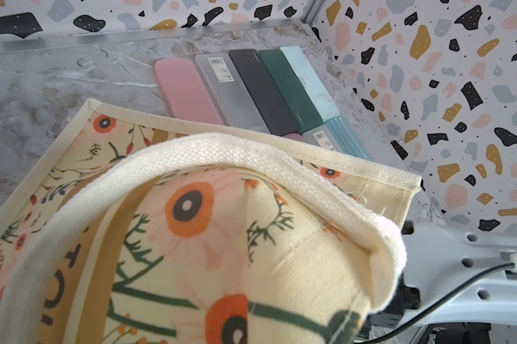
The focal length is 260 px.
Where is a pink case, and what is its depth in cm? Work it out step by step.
Location: (182, 85)
Opposite edges: (168, 103), (205, 85)
Span in the image = √((205 − 168)² + (103 − 85)²) = 41 px
Physical span ≈ 7.7 cm
Depth = focal length × physical span / span in the image = 260 × 7.7 / 41 = 48.8 cm
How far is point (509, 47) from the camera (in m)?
0.518
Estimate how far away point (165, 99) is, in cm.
45.7
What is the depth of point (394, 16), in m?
0.627
